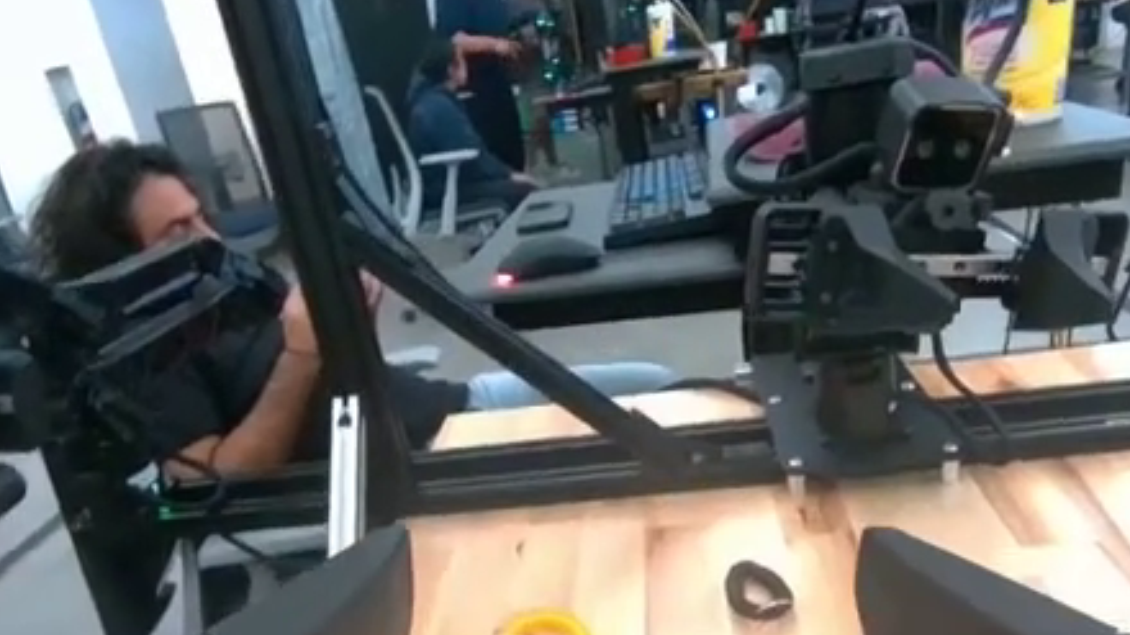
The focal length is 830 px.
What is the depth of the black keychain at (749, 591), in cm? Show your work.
Actual span ≈ 3.9 cm
Edges: (725, 591), (792, 591)
Span in the image = 792 - 725 = 67 px
Distance = focal length · actual span / span in the image = 830 · 3.9 / 67 = 48.3 cm
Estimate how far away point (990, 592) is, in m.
0.08
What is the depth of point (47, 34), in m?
4.16
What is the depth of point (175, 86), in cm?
456.3
